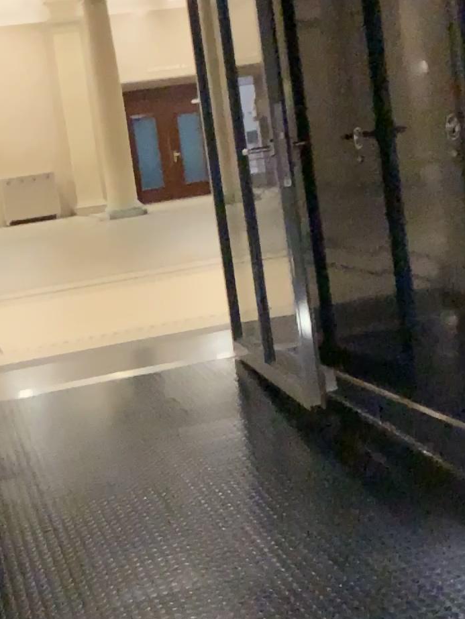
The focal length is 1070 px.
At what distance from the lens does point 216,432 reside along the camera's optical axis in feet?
14.4

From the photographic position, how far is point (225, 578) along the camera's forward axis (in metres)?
3.09

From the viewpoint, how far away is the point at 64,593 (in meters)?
3.10

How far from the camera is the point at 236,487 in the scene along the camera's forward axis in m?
3.76

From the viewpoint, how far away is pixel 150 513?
3605 millimetres

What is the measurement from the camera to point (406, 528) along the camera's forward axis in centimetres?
335

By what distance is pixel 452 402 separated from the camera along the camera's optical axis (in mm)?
3716

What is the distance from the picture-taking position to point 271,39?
405 cm

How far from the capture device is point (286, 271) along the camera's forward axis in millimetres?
4616

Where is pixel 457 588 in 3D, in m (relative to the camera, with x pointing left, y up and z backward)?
(-0.59, -0.73, -2.94)
